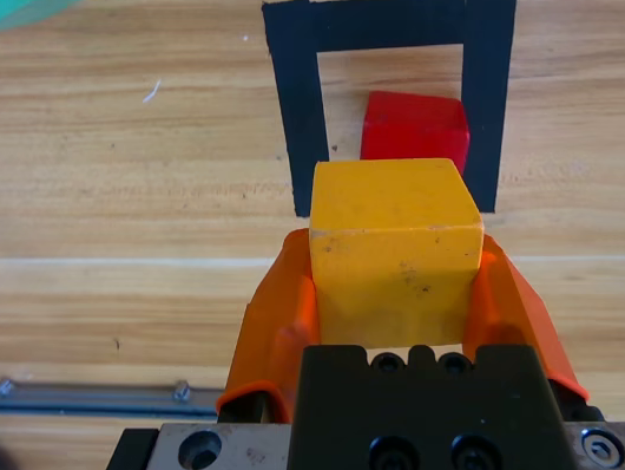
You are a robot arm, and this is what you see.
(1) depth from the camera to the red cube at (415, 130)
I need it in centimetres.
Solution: 17.1 cm.
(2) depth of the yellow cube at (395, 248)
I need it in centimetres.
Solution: 11.9 cm.
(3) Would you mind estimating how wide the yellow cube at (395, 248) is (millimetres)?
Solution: 45 mm.
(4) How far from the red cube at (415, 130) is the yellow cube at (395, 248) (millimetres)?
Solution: 67 mm.
